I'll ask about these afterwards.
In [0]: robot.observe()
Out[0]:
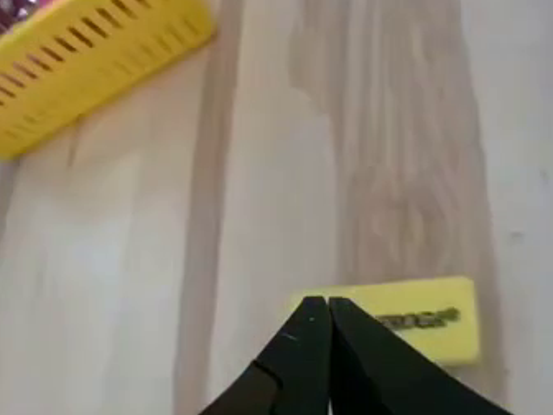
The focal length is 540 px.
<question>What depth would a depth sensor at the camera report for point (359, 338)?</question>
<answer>0.084 m.</answer>
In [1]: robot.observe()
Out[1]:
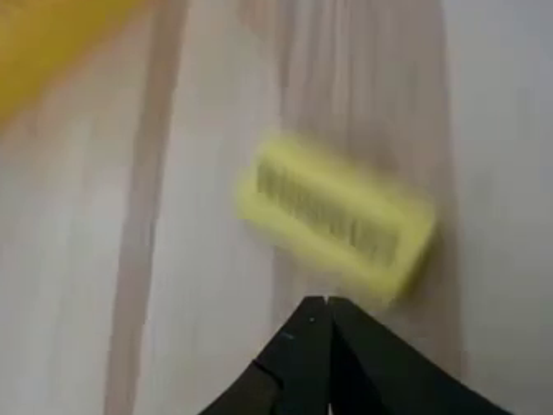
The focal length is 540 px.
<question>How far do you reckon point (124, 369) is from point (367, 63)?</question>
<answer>0.108 m.</answer>
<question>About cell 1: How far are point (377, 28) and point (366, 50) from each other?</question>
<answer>0.006 m.</answer>
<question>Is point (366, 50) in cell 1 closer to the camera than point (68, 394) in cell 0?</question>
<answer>Yes.</answer>
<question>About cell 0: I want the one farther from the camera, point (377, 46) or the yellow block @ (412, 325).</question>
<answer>Point (377, 46).</answer>
